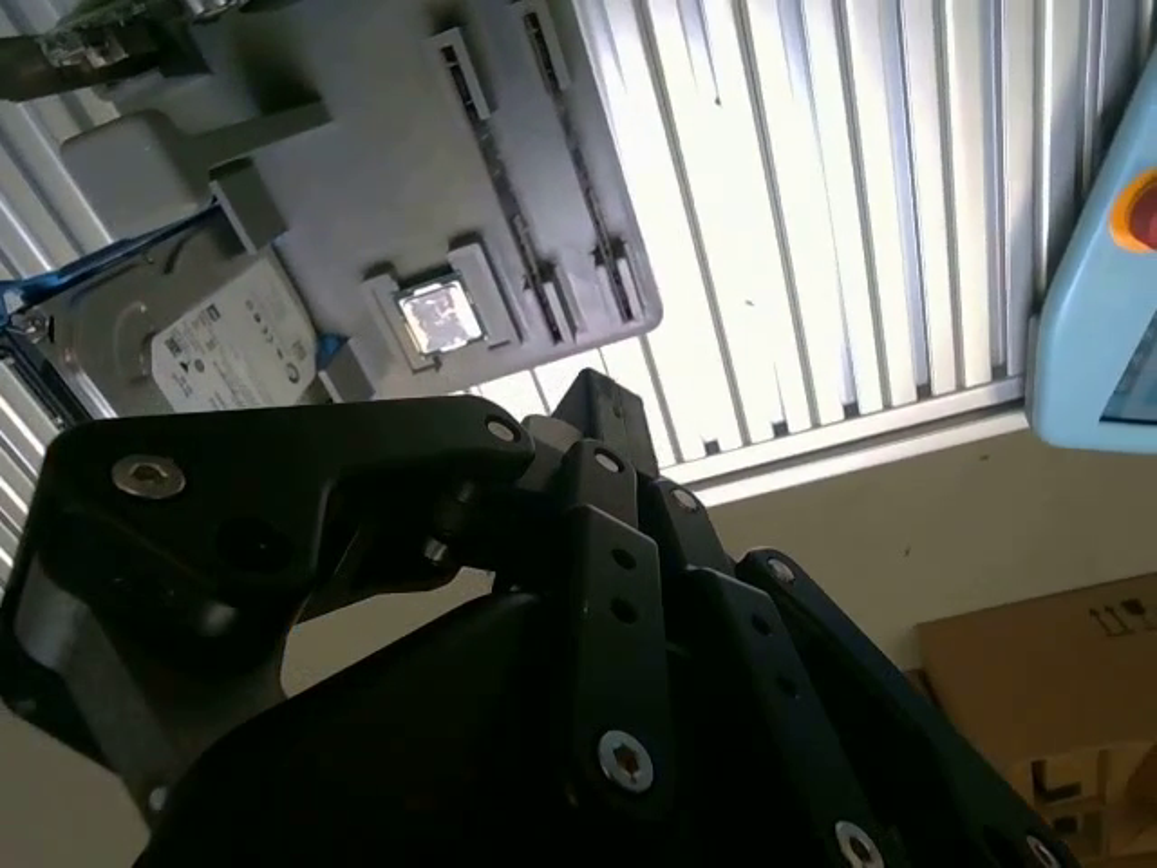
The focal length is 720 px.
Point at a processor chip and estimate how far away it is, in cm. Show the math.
Location: (440, 315)
Edges: (427, 283), (453, 349)
Apparent span = √((453 - 427)² + (349 - 283)²) = 71 px
True span ≈ 3.5 cm
Distance from the camera = focal length · true span / apparent span = 720 · 3.5 / 71 = 35.5 cm
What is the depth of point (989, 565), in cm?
144.8
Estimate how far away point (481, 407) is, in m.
0.114
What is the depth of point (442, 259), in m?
0.350
